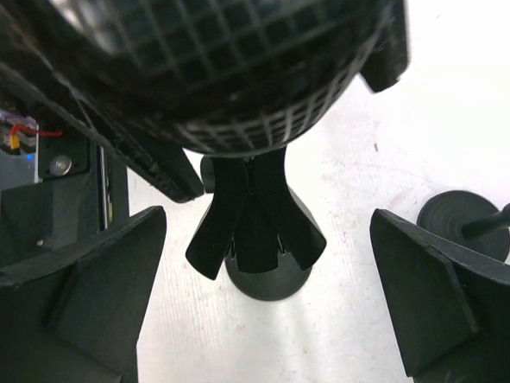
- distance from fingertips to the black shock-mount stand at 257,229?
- Approx. 8mm
